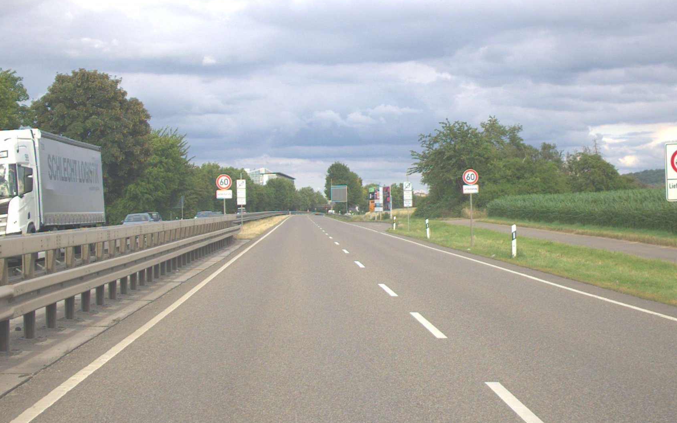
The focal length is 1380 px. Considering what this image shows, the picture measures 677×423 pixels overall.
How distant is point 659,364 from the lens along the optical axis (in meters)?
13.4

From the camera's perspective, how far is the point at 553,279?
2859 cm

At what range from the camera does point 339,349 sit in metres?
14.5

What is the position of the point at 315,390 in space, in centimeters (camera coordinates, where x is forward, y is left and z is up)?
(1127, 19, -145)

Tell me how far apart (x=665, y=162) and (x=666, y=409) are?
20.2m

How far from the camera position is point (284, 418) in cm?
963

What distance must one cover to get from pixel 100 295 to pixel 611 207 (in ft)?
171

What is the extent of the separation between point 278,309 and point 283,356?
626 centimetres

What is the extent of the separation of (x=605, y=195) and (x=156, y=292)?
2072 inches

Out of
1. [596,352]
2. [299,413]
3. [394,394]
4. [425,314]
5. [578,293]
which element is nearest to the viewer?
[299,413]

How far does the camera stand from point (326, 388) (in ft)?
37.4

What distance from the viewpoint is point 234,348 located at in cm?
1451

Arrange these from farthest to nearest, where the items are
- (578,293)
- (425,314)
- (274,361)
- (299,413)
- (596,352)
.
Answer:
(578,293), (425,314), (596,352), (274,361), (299,413)

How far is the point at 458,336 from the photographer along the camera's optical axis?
52.9 ft

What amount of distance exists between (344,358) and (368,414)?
3805 mm

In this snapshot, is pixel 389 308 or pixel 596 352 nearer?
pixel 596 352

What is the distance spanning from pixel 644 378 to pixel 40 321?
22.2 feet

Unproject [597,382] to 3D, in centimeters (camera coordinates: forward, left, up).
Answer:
(1203, -226, -148)

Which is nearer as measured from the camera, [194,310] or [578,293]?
[194,310]

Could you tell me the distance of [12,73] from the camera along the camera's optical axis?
233ft

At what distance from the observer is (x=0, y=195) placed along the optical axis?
37929 millimetres

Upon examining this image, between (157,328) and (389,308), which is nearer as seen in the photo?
(157,328)

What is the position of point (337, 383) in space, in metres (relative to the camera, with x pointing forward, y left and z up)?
(11.77, 0.01, -1.46)
